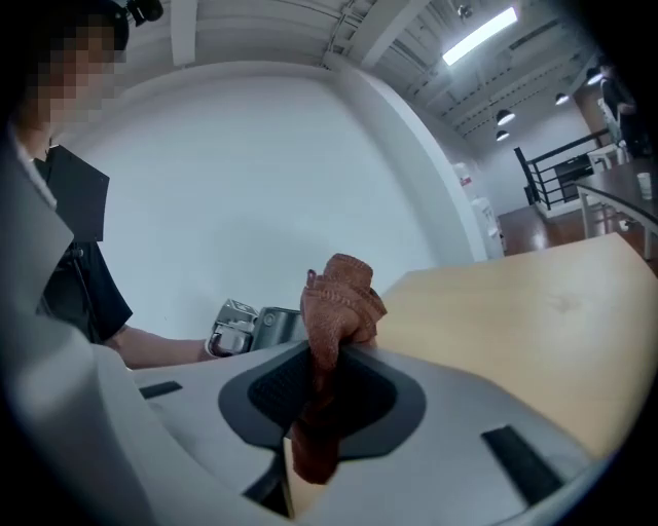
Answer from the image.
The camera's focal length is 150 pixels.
Q1. Work out how far the crumpled reddish-brown woven cloth seen at column 336, row 299 is from the camera's viewpoint.
A1. 3.9 inches

Q2. What's the depth to point column 388, row 336?
A2. 17.5 inches

Q3. When you look at this picture and think about how far things are from the camera, which would you say is nearer, point column 296, row 318 or point column 428, row 138?
A3. point column 296, row 318

Q4. Looking at this photo, what's the depth of point column 396, row 365?
A4. 2.7 inches

Q5. I want to know how far point column 444, row 161 is from the camera.
A5. 40.7 inches

